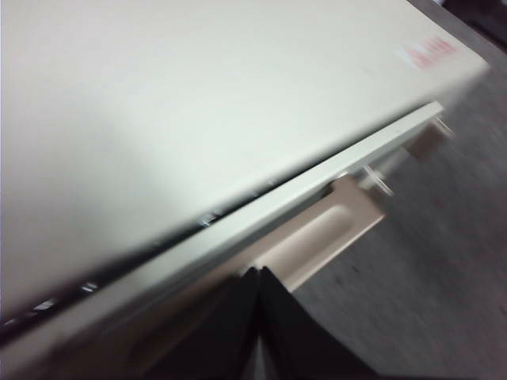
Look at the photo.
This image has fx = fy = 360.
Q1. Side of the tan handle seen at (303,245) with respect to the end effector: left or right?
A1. Right.

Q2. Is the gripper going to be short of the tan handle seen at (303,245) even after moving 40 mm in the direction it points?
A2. No.

